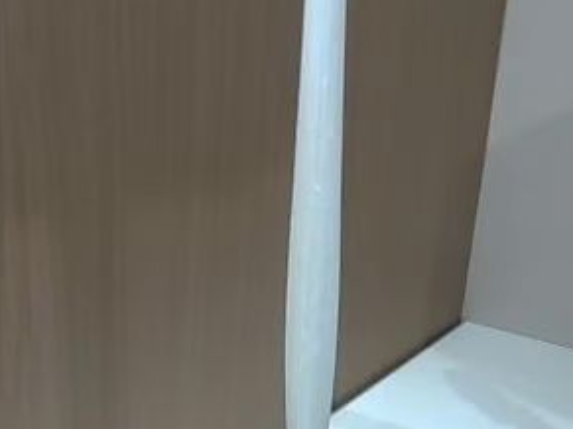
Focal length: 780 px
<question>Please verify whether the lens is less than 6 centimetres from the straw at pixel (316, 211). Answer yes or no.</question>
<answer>no</answer>
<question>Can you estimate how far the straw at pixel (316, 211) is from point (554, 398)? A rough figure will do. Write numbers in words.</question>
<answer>sixty centimetres</answer>
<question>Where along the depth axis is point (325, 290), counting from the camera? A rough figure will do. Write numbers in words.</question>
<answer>fifteen centimetres</answer>
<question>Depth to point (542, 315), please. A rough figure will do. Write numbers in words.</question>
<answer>seventy-nine centimetres</answer>
